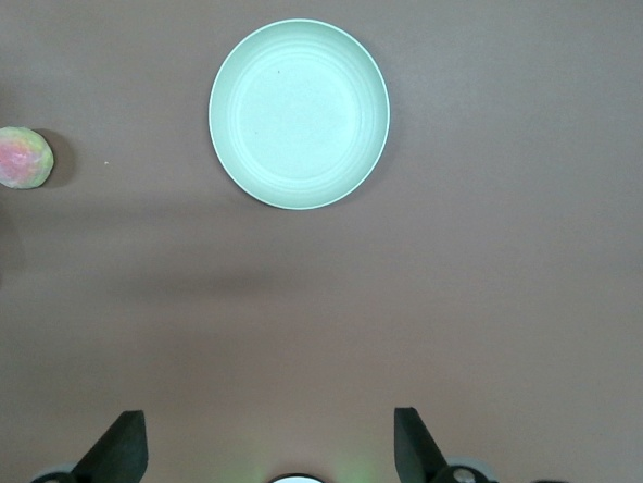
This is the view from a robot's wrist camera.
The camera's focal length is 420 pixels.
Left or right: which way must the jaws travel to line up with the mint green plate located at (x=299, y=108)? Right!
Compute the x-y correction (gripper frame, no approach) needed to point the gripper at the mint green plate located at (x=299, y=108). 0.6 inches right and 8.3 inches up.
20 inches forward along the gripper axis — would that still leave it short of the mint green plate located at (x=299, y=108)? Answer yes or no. No.
